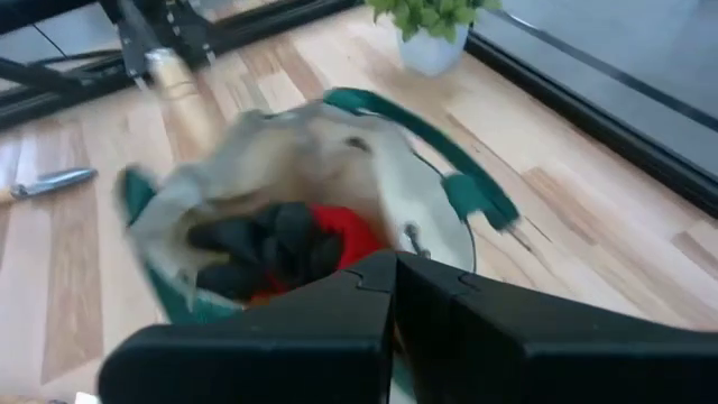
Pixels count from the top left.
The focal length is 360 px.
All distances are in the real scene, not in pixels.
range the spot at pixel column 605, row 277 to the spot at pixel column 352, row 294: 29.4 cm.
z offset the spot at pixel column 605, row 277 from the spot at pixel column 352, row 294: 22.0 cm.
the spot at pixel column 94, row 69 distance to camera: 53.5 cm.
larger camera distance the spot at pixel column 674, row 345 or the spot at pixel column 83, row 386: The spot at pixel column 83, row 386.
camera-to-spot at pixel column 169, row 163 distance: 42.0 cm.
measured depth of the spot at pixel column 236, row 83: 50.8 cm.
